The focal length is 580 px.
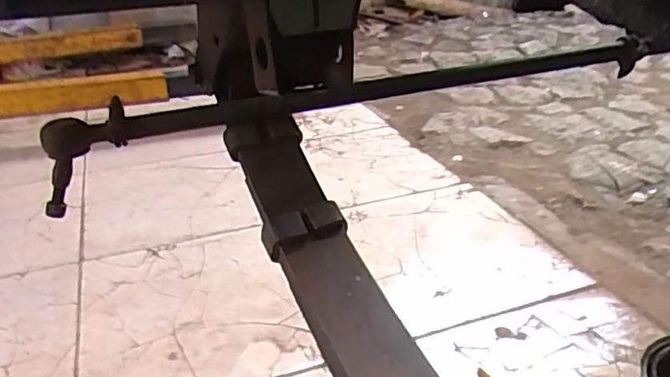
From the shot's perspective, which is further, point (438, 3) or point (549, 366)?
point (438, 3)

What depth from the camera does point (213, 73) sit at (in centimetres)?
53.0

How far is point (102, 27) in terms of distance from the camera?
1.594 metres

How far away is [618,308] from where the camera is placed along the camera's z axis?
0.840m

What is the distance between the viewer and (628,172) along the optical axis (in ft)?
3.896

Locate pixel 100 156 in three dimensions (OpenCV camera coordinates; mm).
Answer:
(-524, -70, 1289)

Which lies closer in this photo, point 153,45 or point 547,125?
point 547,125

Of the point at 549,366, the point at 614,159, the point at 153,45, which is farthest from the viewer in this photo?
the point at 153,45

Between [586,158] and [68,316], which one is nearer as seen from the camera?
[68,316]

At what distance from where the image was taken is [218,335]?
81.3 cm

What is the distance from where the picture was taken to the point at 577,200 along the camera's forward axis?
1.105 m

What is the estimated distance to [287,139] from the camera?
557mm

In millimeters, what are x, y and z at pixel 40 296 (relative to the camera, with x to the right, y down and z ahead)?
(-449, 165, 881)

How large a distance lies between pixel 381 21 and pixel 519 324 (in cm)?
136.4

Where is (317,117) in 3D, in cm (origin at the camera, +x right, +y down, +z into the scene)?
(-4.2, -17.7, 142.6)

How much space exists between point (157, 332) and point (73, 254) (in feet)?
0.865

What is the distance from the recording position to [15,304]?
86.3 centimetres

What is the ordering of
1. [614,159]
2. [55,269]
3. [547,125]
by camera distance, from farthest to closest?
[547,125] → [614,159] → [55,269]

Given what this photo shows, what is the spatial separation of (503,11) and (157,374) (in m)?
1.773

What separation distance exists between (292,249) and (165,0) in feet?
0.838

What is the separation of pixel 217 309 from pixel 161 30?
1166 mm

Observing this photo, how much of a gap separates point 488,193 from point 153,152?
0.733 meters

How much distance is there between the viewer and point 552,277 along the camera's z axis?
90.7 cm
